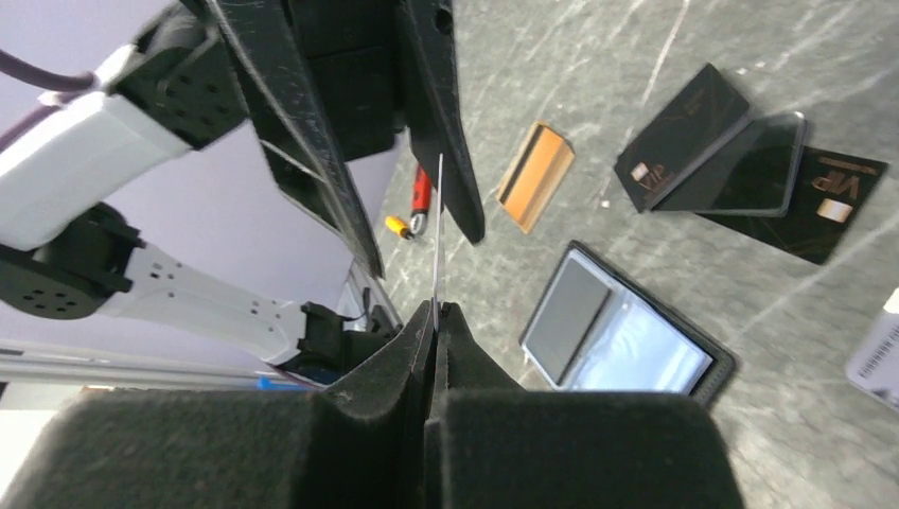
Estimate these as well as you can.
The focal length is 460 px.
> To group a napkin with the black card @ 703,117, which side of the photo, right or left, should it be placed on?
right
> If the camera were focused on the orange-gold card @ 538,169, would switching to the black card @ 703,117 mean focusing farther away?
no
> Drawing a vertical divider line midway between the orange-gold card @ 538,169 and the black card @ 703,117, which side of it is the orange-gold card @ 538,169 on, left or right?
left
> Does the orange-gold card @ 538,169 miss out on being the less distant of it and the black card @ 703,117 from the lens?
yes
